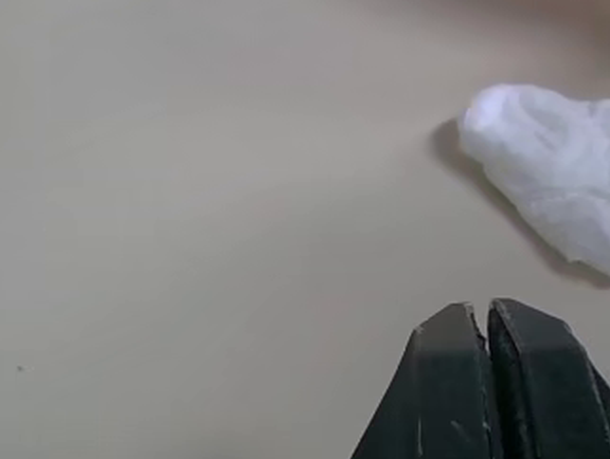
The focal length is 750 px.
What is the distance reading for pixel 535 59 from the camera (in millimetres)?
325

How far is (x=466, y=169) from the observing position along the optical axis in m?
0.269

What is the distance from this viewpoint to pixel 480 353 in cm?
7.7

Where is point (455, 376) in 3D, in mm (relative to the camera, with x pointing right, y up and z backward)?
(15, -14, -72)

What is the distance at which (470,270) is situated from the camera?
232 mm

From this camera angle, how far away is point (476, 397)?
0.069 metres

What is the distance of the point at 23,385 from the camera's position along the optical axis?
209mm

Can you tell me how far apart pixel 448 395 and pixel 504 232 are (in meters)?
0.182

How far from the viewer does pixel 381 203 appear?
25.8cm

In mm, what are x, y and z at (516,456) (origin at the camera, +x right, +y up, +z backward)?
(19, -20, -65)

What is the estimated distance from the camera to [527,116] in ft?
0.890

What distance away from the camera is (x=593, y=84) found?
1.010 feet

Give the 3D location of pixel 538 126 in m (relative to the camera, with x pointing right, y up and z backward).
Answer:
(0.086, 0.038, -0.268)

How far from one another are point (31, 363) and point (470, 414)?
174 millimetres
